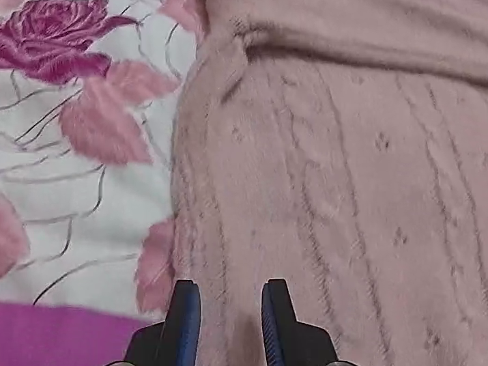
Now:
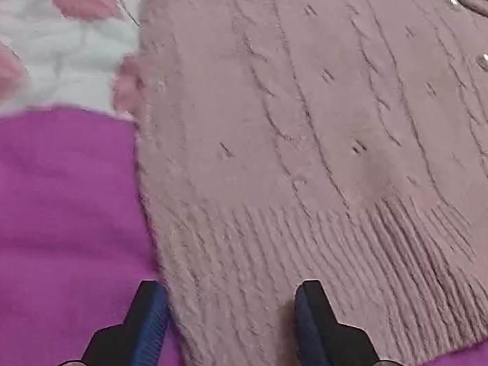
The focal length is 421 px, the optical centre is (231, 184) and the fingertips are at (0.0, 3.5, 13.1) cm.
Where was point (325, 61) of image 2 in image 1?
[397, 217]
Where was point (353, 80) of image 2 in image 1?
[428, 242]
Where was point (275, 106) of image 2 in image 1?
[338, 294]
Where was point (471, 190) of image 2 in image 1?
out of view
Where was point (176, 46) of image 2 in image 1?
[217, 205]
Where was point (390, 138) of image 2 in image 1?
[463, 319]
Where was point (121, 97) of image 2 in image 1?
[147, 289]
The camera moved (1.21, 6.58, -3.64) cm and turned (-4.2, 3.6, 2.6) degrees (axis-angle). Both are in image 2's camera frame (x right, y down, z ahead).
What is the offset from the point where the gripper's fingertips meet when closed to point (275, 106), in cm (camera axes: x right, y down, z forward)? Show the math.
Same point in image 1: (338, 294)
Lens distortion: small
Without the rotation = (338, 294) rotated by (4.2, -3.6, -2.6) degrees = (313, 256)
Shift in y = 256 - 106 = 150 px
Pixels from centre = 256 - 184 = 72 px
Depth = (focal length × move down - pixels from centre × move ahead) / shift = (421 × 6.58 - 72 × (-3.64)) / 150 = (2770.18 - (-262.08)) / 150 = 3032.26 / 150 = 20.2 cm
Right of the camera = (x - centre x) × depth / focal length = (275 - 231) × 20.2 / 421 = 2.1 cm
Down from the camera = (y - centre y) × depth / focal length = (106 - 184) × 20.2 / 421 = -3.7 cm
Offset = (right, down, depth) - fingertips = (2.1, -3.7, 20.2) - (0.0, 3.5, 13.1) = (2.1, -7.2, 7.1) cm
Between the fingers? no
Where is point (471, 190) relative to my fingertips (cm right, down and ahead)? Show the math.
Same point in image 1: out of view, so can't triangulate
Estimated depth ≈ 19.6 cm
Right of the camera ≈ 12.6 cm
Down from the camera ≈ 0.3 cm
Offset = (right, down, depth) - fingertips = (12.6, 0.3, 19.6) - (0.0, 3.5, 13.1) = (12.6, -3.2, 6.5) cm
Between the fingers? no
